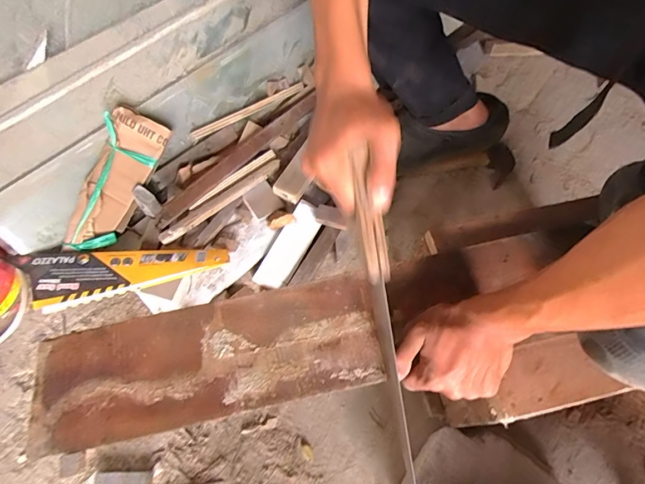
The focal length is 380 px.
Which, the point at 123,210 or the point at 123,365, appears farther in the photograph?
the point at 123,210

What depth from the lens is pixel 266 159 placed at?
737mm

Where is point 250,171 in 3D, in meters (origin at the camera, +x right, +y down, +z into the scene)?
(-0.142, -0.138, 0.733)

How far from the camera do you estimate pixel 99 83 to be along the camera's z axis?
0.63 m

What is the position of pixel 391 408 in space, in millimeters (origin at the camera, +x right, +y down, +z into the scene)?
(107, 260, 587)

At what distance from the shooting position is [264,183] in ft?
2.42

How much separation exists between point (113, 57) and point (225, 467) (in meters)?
0.69

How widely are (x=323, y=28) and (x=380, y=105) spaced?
0.285 ft

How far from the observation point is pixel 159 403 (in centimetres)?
36.7

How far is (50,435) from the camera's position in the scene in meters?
0.35

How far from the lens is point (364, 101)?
1.013 ft

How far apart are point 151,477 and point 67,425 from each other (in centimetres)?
23.2

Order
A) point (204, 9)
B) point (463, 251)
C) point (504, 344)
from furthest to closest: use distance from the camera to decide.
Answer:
point (204, 9) > point (463, 251) > point (504, 344)

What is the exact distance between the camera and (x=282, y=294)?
0.42 m

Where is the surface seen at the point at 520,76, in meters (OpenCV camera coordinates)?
(0.470, -0.393, 0.910)

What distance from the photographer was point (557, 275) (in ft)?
0.89

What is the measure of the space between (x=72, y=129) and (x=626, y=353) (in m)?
0.80

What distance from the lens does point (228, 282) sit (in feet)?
2.16

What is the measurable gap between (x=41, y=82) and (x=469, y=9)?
2.077 ft

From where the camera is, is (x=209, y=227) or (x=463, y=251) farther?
(x=209, y=227)

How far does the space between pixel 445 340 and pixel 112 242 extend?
1.897ft

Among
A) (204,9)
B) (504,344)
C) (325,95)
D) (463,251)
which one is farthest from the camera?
(204,9)

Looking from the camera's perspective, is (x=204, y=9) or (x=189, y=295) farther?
(x=204, y=9)
